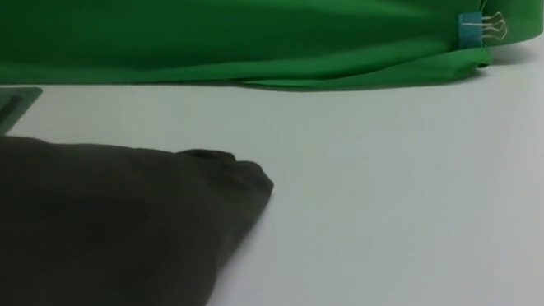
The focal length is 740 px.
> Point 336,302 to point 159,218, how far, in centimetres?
10.2 cm.
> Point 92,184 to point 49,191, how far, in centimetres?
2.3 cm.
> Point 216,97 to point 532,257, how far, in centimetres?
31.8 cm.
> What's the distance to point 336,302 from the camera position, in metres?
0.384 m.
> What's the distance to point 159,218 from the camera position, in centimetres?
38.8 cm.
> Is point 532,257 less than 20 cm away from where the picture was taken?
No.
